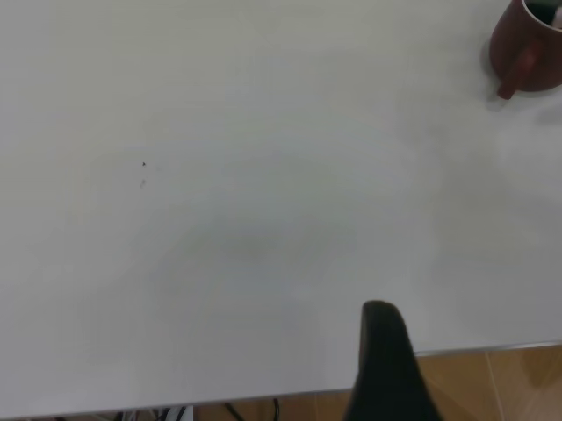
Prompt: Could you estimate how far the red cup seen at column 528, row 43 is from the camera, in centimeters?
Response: 51.1 cm.

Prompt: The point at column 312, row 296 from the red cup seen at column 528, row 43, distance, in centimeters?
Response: 31.3 cm.

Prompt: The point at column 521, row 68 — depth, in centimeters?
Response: 51.4 cm.

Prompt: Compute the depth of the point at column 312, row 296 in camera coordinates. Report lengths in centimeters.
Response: 48.5 cm.

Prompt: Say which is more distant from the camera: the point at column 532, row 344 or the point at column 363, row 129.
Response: The point at column 363, row 129.

